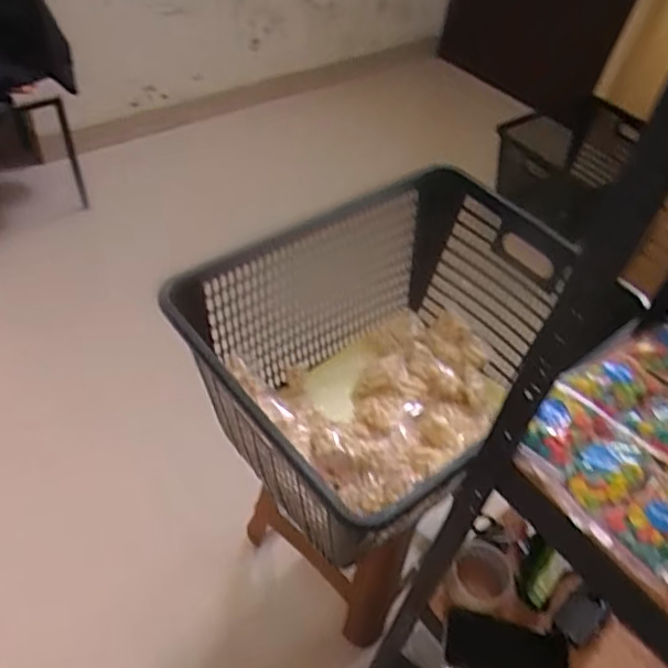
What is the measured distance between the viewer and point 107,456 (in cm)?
204.8

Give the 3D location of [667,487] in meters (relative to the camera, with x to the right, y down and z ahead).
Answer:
(0.305, 0.141, 0.592)

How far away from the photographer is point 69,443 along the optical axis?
2011 millimetres

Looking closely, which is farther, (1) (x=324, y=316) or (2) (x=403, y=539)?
(2) (x=403, y=539)

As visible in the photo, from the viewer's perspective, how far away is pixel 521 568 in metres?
0.89

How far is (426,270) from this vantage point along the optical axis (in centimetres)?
110.6

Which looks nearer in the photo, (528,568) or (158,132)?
(528,568)

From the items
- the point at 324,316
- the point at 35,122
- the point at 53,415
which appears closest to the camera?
the point at 324,316

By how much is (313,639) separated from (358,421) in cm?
54.9

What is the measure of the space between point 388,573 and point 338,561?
0.35m

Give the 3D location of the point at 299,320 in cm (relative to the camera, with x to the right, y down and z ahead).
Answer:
(-5.4, -2.2, 101.1)

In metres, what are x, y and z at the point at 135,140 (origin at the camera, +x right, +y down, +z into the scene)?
(-0.669, -0.651, 2.176)

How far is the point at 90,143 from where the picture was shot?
2156 mm

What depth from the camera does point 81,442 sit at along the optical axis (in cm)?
201.6

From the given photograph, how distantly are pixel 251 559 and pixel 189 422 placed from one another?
2.508 feet

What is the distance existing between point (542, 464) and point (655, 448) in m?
0.11

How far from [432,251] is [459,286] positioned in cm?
7.7

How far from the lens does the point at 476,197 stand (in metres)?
1.03

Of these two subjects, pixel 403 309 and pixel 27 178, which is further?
pixel 27 178

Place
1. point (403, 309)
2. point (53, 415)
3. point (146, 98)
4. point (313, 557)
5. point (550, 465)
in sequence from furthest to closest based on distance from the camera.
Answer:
point (146, 98) > point (53, 415) > point (313, 557) > point (403, 309) > point (550, 465)

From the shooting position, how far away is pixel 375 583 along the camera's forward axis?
1.23 metres

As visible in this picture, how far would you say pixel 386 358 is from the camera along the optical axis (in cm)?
105.8

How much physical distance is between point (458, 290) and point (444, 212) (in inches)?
5.61
